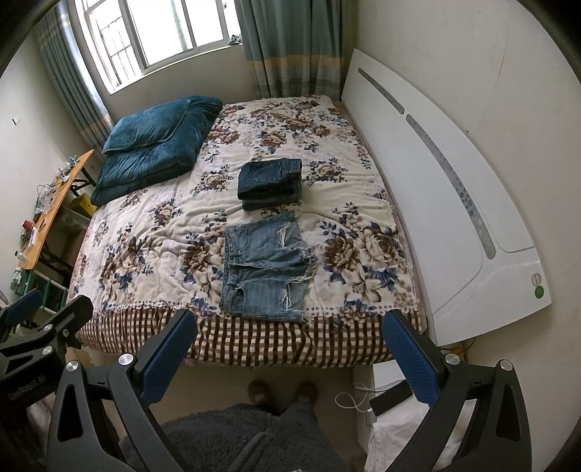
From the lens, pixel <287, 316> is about 0.727 metres away.
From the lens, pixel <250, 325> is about 0.730 metres away.
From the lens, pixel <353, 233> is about 0.891 metres away.
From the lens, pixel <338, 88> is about 1.511 metres away.
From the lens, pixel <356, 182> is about 1.032 metres away.
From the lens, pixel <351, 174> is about 1.063 metres away.
